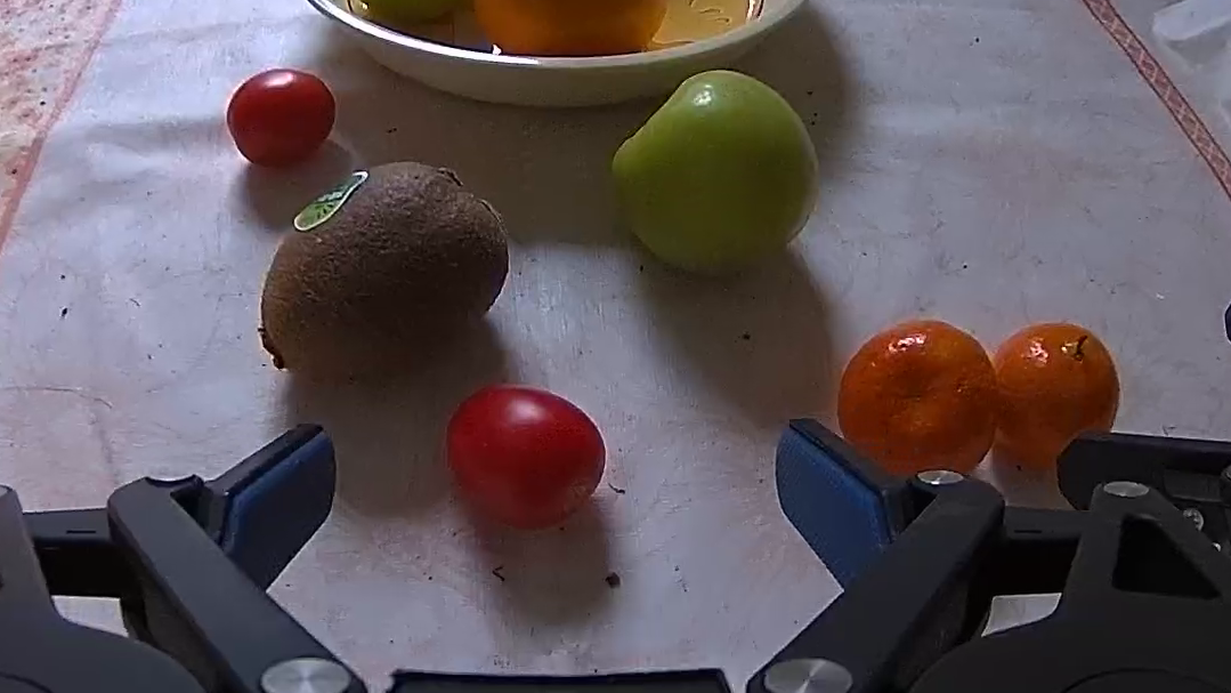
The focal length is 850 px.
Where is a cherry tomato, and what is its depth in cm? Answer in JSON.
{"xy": [523, 452], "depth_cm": 17.4}
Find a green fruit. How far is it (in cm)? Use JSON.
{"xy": [719, 179], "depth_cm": 20.8}
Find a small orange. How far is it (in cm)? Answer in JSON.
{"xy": [915, 396], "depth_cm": 17.6}
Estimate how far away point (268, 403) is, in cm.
20.6
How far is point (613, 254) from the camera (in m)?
0.241
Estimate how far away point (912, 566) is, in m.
0.077
